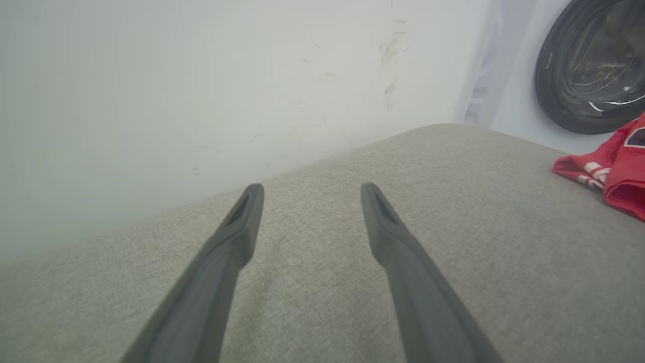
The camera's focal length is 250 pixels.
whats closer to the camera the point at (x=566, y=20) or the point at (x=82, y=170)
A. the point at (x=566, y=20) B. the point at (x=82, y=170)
B
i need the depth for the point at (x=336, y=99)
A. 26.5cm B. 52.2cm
B
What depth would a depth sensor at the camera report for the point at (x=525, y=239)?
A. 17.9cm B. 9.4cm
A
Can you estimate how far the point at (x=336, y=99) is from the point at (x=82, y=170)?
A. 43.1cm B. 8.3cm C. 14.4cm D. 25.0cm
A
